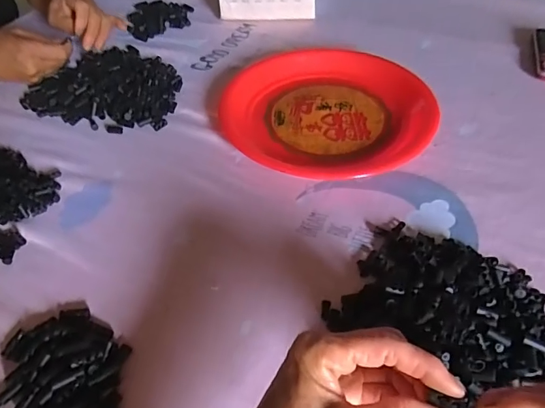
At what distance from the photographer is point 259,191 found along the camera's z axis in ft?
1.615

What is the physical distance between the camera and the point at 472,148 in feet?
1.729

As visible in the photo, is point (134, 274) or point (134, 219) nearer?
point (134, 274)

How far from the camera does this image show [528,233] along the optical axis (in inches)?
17.39

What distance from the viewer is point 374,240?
0.443 meters

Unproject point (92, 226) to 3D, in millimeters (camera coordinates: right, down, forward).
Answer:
(-187, 23, 464)

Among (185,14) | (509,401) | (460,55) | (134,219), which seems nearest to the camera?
(509,401)

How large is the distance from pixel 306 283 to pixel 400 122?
258mm

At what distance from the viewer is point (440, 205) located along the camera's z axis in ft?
1.544

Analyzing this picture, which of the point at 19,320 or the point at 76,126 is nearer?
the point at 19,320

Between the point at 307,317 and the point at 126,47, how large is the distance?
1.861ft

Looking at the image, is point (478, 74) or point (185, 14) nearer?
point (478, 74)

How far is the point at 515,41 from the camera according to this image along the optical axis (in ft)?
2.199

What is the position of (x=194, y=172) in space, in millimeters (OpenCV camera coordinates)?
(-88, -36, 506)

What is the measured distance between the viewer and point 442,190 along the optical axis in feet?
1.585

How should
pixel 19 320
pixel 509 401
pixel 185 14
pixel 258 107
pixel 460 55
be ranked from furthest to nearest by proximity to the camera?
pixel 185 14 > pixel 460 55 > pixel 258 107 > pixel 19 320 > pixel 509 401

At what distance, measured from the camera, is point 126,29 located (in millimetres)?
750

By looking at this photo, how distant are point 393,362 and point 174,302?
21.8 cm

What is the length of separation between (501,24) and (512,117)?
238 mm

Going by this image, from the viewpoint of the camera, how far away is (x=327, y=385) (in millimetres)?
240

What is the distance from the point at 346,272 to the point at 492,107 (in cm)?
32.1

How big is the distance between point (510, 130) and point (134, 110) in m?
0.467

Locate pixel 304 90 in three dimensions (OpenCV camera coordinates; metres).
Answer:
(0.043, -0.154, 0.613)
